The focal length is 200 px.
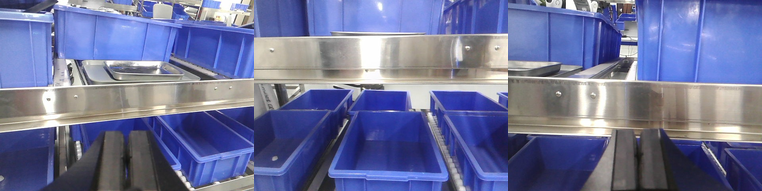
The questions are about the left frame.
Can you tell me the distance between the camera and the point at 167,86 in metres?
0.552

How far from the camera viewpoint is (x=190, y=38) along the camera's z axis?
90.1 centimetres

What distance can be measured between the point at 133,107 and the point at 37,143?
68.0 cm

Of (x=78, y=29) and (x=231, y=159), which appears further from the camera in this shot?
(x=231, y=159)

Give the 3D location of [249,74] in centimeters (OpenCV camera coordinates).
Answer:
(43.4, -4.2, 67.4)

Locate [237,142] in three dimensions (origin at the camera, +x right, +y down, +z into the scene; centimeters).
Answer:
(59.2, 28.8, 102.0)

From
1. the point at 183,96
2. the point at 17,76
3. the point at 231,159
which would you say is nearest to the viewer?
the point at 17,76

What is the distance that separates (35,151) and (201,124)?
0.963 metres

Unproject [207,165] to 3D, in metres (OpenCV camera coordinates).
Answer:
(0.379, 0.347, 0.876)

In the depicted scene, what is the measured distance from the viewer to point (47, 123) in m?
0.450

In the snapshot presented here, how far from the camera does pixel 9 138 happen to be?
0.954m

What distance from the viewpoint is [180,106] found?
0.593 metres

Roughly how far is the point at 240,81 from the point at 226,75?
9.7 centimetres

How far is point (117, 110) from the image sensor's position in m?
0.520

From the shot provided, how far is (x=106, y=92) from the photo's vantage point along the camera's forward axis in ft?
1.594

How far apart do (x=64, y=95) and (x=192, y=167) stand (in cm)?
72.2

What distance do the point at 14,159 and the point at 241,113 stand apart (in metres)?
1.375

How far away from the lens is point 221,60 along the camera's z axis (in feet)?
2.465

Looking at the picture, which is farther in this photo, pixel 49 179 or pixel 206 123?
pixel 206 123

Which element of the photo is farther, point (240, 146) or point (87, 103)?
point (240, 146)

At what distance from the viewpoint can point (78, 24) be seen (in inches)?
26.22

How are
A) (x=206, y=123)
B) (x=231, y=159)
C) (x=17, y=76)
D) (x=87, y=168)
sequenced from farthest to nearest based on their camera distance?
1. (x=206, y=123)
2. (x=231, y=159)
3. (x=17, y=76)
4. (x=87, y=168)

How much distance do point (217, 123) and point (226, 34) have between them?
1.907ft
